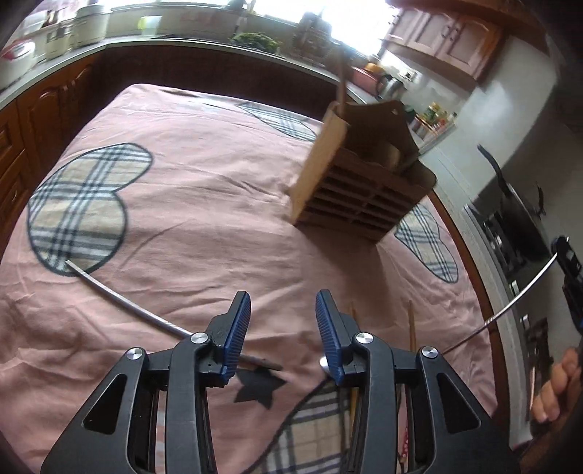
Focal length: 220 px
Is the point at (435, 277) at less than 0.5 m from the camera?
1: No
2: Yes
2

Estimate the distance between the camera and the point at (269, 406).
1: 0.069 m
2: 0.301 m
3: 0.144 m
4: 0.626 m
3

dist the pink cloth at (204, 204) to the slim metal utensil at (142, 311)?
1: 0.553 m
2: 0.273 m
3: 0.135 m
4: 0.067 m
3

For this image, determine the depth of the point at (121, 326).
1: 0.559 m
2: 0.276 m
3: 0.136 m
3

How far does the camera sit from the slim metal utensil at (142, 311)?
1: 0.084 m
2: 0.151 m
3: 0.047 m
2

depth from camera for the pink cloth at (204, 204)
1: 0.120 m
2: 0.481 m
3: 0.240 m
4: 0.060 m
3

